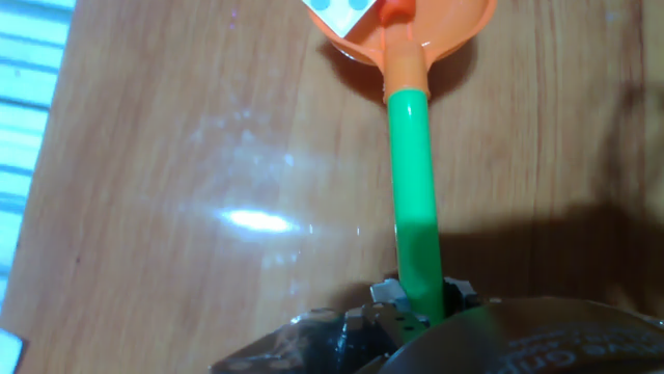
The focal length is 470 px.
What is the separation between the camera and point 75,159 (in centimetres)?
32.1

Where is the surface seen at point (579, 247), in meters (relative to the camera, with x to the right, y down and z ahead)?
(0.166, 0.040, 0.327)

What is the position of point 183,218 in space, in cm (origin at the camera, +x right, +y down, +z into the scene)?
(-10.6, 1.9, 32.0)

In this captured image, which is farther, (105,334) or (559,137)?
(559,137)

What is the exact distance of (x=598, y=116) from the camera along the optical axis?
1.099ft

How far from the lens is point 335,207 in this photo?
324 millimetres

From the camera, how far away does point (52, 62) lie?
1.071ft

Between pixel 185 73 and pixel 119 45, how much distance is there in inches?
1.94

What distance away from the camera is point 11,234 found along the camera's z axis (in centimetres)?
31.5

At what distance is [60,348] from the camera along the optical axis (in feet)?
1.019

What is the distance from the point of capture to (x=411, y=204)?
19.0 cm

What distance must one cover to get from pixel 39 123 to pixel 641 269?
0.427m

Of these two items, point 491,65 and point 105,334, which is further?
point 491,65

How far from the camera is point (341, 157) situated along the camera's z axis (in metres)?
0.327

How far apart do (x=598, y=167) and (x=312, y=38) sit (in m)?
0.220

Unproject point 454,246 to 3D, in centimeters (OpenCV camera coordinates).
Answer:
(8.0, 3.9, 32.4)

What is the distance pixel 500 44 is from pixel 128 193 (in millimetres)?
280

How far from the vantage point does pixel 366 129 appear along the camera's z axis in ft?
1.079

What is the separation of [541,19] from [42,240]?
0.378m

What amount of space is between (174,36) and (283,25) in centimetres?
7.6
